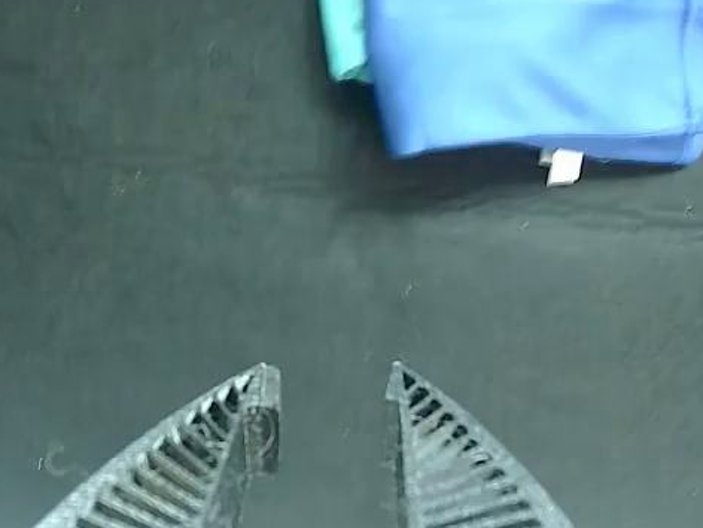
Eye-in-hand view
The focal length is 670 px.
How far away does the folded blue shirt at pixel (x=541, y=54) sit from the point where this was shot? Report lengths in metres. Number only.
0.310

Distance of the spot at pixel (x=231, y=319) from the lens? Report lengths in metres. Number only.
0.305

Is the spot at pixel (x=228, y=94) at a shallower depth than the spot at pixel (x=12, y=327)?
No.

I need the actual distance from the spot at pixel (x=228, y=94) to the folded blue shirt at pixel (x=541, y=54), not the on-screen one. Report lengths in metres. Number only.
0.144

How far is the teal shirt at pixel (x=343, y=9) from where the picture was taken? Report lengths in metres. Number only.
0.322

